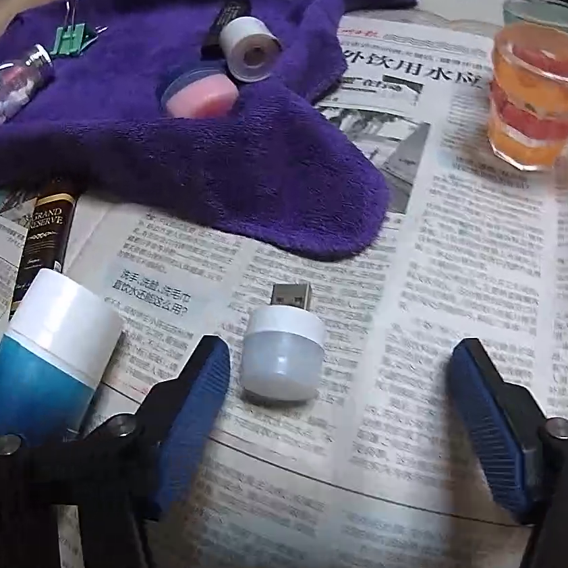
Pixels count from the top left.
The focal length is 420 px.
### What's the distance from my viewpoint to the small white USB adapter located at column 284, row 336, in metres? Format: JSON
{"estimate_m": 0.110}

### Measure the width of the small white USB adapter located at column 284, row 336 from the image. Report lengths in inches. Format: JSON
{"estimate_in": 0.9}

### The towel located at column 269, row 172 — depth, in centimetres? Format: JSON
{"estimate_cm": 14.3}

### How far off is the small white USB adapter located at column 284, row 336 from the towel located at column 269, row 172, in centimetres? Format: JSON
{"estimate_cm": 6.1}

